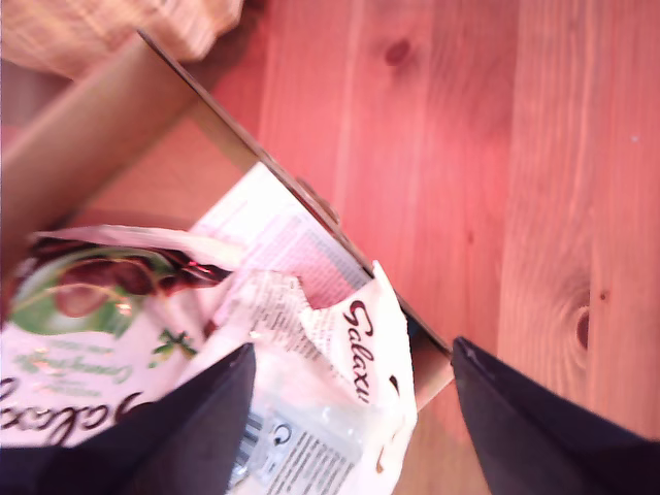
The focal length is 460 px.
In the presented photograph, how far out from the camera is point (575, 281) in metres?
0.234

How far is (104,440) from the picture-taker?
0.081 meters

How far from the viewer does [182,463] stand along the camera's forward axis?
8.9 cm

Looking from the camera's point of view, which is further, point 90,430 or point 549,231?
point 549,231

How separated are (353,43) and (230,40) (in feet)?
0.219

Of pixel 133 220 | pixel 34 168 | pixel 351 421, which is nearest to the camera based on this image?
pixel 351 421

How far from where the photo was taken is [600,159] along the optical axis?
236 millimetres

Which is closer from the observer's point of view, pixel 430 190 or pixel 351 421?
pixel 351 421

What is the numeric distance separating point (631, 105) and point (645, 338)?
0.384ft

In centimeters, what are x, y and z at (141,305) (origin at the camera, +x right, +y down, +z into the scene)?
(-9.0, 2.4, 21.5)

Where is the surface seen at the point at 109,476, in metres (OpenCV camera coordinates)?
(-0.033, 0.032, 0.068)

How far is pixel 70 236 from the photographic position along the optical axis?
240 mm

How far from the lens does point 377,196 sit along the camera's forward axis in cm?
24.4

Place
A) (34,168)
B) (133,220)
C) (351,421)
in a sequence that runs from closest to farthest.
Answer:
(351,421) → (34,168) → (133,220)

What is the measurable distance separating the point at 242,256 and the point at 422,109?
12.2cm

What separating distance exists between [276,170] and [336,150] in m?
0.034

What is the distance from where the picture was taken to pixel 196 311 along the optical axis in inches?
9.34

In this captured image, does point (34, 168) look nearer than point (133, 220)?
Yes

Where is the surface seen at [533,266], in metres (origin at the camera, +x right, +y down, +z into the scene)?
(0.099, 0.007, 0.236)

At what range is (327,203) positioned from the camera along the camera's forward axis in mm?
243

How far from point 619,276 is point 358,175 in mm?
140

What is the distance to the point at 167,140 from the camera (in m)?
0.253

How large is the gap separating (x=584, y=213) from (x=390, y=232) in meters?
0.097
